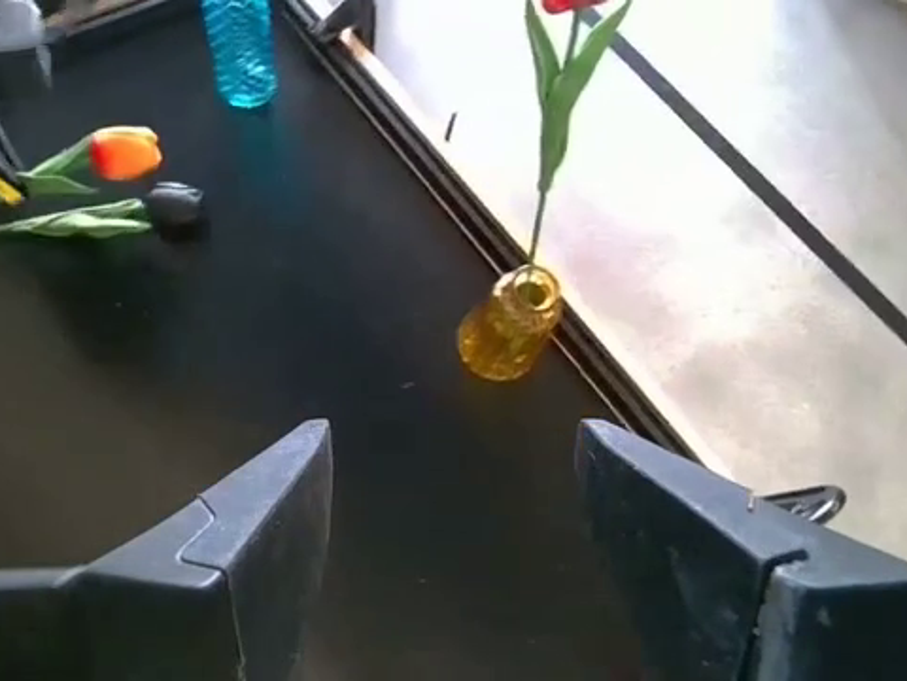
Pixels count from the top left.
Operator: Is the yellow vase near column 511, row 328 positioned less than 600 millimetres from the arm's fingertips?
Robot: yes
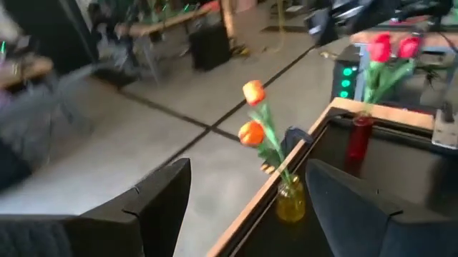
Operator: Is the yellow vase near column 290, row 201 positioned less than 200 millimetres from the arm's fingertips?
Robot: no
